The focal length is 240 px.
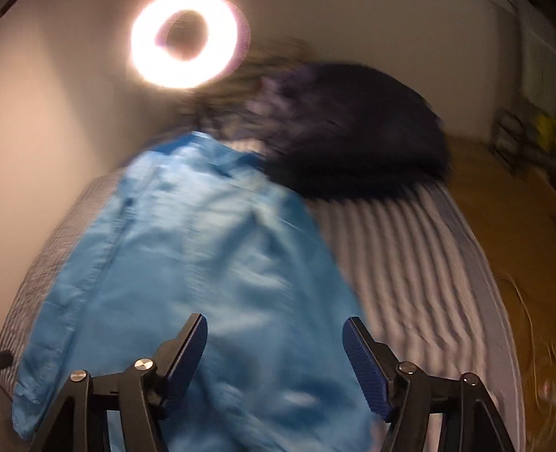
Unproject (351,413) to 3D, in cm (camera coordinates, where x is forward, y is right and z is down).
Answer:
(15.9, 6.7, 16.3)

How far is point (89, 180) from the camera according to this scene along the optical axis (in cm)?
65.3

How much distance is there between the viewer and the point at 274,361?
19.8cm

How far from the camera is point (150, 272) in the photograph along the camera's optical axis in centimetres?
31.0

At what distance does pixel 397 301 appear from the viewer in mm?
243

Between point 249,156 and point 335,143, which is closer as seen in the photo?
point 335,143

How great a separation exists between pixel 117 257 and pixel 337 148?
384 millimetres

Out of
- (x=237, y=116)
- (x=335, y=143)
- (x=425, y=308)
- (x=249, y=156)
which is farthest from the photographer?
(x=237, y=116)

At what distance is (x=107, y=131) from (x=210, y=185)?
2.178 ft

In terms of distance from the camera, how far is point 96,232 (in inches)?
16.25

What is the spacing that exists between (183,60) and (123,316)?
69.4 cm

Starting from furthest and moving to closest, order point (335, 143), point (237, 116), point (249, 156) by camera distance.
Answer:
point (237, 116) > point (249, 156) > point (335, 143)

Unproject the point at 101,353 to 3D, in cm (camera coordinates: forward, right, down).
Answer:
(22.3, -23.5, 16.2)

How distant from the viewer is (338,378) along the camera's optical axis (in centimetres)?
18.3

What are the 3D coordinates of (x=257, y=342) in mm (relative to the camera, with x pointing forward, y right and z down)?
(214, -20, 112)

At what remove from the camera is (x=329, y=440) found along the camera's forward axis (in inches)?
5.63

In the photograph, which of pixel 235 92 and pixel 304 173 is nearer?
pixel 304 173

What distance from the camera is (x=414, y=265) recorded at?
27.2cm

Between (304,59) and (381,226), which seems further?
(304,59)

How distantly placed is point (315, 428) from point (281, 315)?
0.387 ft

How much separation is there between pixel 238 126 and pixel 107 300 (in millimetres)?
635

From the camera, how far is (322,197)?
15.25 inches

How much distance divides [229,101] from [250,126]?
1.645 ft
